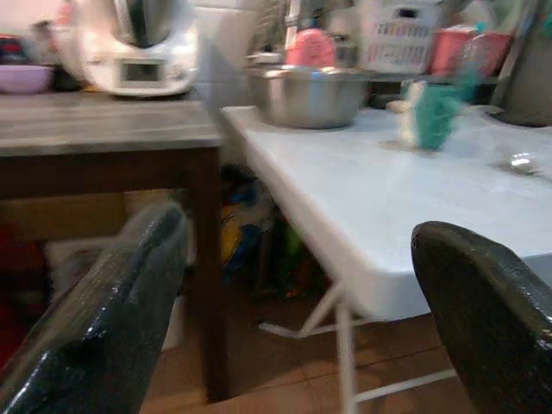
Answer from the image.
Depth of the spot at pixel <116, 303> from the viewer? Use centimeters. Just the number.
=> 6.1
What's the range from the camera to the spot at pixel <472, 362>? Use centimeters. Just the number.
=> 7.3
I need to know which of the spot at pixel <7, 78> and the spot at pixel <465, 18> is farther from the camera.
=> spot at pixel <465, 18>
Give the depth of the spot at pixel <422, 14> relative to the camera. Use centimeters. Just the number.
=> 92.0
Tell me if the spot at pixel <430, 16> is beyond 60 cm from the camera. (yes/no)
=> Yes
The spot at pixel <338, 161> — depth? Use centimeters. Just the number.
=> 48.7
